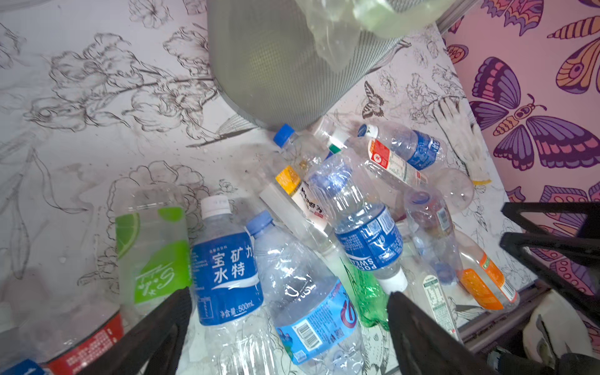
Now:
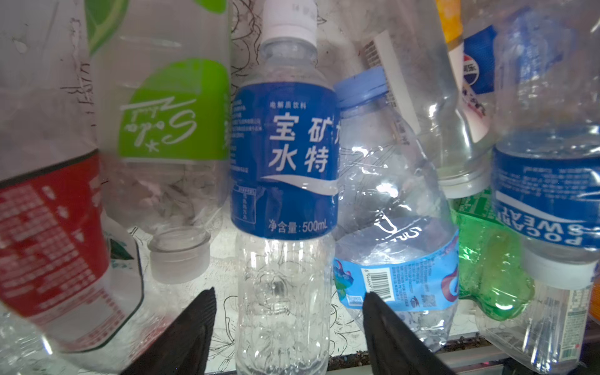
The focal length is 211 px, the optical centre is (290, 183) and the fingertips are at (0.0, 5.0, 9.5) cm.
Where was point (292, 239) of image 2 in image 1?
[235, 319]
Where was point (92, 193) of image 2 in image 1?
[123, 328]
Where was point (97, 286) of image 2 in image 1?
out of view
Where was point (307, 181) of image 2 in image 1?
[236, 282]
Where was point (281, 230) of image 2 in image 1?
[227, 315]
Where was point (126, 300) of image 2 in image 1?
out of view
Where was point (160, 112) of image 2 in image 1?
[155, 274]
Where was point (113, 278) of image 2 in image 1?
out of view
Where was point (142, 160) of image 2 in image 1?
[147, 302]
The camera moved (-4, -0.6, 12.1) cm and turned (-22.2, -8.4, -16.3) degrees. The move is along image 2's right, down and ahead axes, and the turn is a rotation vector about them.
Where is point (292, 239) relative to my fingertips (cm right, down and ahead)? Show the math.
Match in image 1: (235, 319)
Lens distortion: small, but non-square pixels can throw off triangulation
Depth ≈ 10.6 cm
Right of the camera ≈ 0.1 cm
Down from the camera ≈ 2.6 cm
Offset = (right, down, depth) − fingertips = (0.1, 2.6, 10.6) − (0.0, 5.0, 9.5) = (0.1, -2.4, 1.1) cm
Between the fingers? no
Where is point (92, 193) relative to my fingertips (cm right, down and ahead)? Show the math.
Match in image 1: (123, 328)
Lens distortion: small
With the camera's turn undone = (123, 328) rotated by (22.2, 8.4, 16.3) degrees = (168, 186)
Disparity in x = 168 − 92 = 76 px
Pixels from centre = 168 − 290 = -122 px
Depth = (focal length × move right − pixels from centre × move ahead) / disparity = (211 × (-4) − (-122) × 12.1) / 76 = (-844 − (-1476.2)) / 76 = 632.2 / 76 = 8.3 cm
Right of the camera = (x − centre x) × depth / focal length = (92 − 290) × 8.3 / 211 = -7.8 cm
Down from the camera = (y − centre y) × depth / focal length = (193 − 183) × 8.3 / 211 = 0.4 cm
Offset = (right, down, depth) − fingertips = (-7.8, 0.4, 8.3) − (0.0, 5.0, 9.5) = (-7.8, -4.6, -1.2) cm
Between the fingers? no
